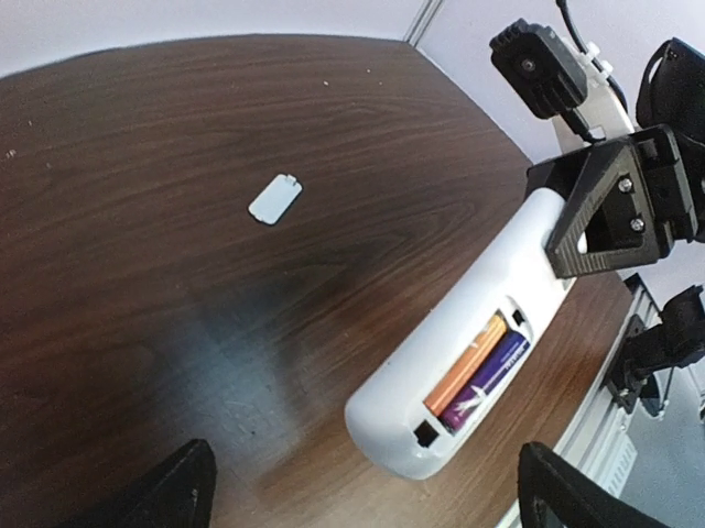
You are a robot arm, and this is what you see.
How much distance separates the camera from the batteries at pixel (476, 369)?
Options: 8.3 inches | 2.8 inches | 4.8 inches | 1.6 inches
4.8 inches
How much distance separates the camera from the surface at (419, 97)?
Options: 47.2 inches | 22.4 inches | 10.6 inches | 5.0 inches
22.4 inches
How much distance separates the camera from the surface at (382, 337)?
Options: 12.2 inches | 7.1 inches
12.2 inches
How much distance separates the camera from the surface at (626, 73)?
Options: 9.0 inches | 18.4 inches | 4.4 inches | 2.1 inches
18.4 inches
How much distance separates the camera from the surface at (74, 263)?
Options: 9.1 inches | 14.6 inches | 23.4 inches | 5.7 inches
9.1 inches
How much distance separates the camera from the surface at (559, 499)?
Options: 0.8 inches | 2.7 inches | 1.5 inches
2.7 inches
